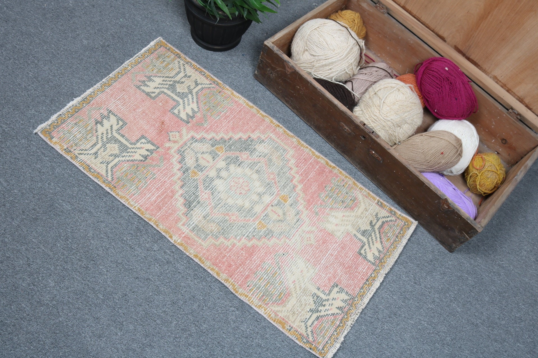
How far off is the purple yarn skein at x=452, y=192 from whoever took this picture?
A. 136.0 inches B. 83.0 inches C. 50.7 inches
C

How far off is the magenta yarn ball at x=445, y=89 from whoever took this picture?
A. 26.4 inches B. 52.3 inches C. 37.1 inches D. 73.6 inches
B

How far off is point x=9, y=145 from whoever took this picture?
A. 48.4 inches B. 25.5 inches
A

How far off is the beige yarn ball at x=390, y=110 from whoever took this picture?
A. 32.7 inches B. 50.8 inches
B

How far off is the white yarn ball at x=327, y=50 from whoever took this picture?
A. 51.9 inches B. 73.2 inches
A

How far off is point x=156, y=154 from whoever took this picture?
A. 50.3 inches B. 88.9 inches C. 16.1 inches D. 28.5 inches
A

